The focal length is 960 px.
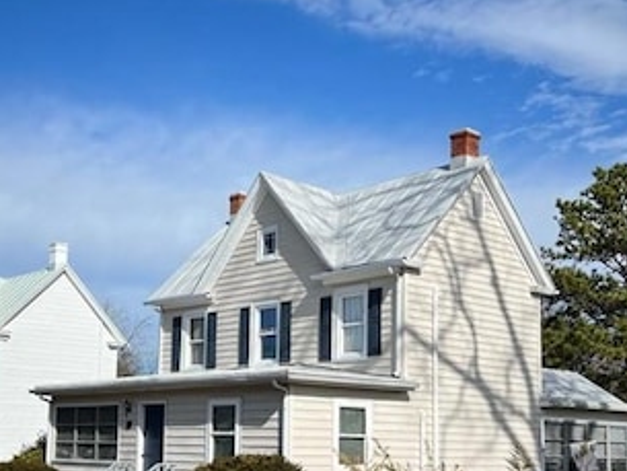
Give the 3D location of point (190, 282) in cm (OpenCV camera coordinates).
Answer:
(-367, 142, 2857)

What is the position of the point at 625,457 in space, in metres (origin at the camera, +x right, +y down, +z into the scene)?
(9.45, 6.72, 28.84)

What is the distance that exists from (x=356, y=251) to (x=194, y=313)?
5.77 meters

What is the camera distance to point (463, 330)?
78.0ft

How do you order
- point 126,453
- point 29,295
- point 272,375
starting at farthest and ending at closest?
point 29,295 > point 126,453 > point 272,375

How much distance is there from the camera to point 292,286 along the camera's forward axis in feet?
81.5

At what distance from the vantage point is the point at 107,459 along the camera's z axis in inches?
958

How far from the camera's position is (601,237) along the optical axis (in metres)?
41.6

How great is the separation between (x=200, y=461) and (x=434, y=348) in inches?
241

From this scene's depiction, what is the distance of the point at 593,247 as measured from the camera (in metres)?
41.8

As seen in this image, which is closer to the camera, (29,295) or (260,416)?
(260,416)

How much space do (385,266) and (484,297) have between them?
11.9 feet

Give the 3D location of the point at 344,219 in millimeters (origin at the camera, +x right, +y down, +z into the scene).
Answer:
(861, -438, 27217)

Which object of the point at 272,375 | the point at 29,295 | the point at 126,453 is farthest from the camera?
the point at 29,295

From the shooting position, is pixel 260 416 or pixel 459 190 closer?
pixel 260 416

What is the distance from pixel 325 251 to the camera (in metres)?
24.2

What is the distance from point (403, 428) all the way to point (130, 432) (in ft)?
22.5

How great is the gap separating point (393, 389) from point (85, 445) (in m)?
8.99

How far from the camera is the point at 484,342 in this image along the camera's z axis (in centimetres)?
2433

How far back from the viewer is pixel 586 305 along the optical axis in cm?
4108

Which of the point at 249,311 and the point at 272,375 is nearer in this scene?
the point at 272,375

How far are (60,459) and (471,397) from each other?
11.3 m

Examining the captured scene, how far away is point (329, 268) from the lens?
23.7 m
